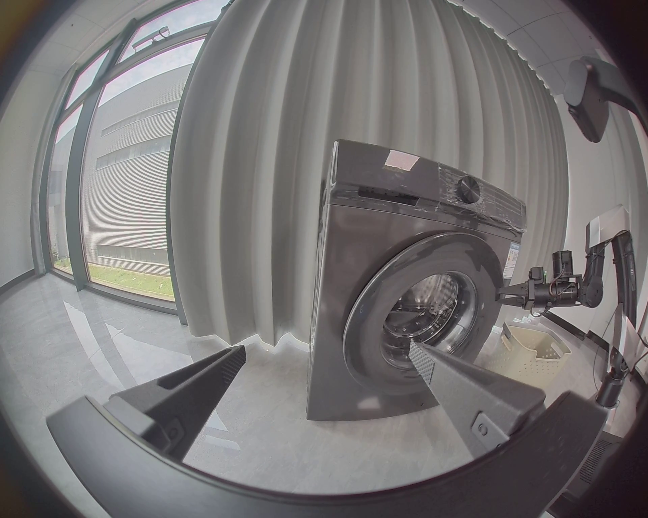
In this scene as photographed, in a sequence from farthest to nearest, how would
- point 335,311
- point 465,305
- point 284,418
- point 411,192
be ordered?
point 284,418 → point 465,305 → point 335,311 → point 411,192

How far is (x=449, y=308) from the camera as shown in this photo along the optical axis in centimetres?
45.5

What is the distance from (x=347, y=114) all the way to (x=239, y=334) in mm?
1141

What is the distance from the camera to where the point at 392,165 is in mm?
287

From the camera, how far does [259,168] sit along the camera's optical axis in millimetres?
642

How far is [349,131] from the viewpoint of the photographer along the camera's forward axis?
64.0cm

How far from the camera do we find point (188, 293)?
0.719 metres

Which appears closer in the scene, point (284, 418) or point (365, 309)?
point (365, 309)

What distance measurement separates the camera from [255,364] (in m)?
0.722

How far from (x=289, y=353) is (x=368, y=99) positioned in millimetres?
1269

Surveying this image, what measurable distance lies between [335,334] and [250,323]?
2.059 feet

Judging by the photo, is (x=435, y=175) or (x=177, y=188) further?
(x=177, y=188)

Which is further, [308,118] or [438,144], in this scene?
[438,144]

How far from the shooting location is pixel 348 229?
318mm

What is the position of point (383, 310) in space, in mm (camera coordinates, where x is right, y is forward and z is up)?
(124, 342, -105)

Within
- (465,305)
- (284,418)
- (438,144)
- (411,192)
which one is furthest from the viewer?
(438,144)

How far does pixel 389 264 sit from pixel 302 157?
22.77 inches

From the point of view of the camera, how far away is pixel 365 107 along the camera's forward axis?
1.999 ft

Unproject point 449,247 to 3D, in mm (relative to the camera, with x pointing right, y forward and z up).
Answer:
(279, 336, 25)

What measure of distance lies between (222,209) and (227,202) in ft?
0.108

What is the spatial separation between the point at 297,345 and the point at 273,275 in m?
0.423

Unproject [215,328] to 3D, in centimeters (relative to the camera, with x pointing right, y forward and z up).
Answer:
(-56.8, 81.0, -37.1)

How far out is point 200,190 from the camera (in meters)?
0.631
